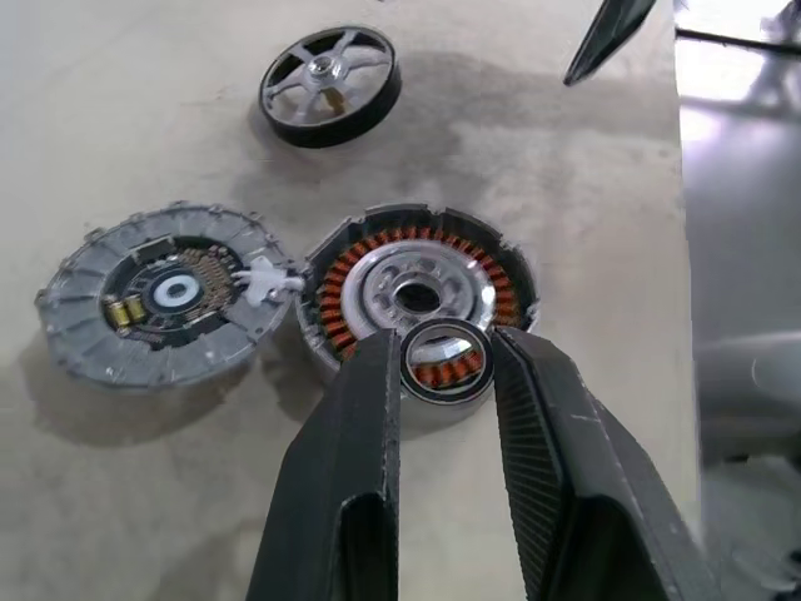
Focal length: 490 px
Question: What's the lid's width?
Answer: 90 mm.

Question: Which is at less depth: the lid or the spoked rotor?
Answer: The lid.

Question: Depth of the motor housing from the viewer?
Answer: 199 mm.

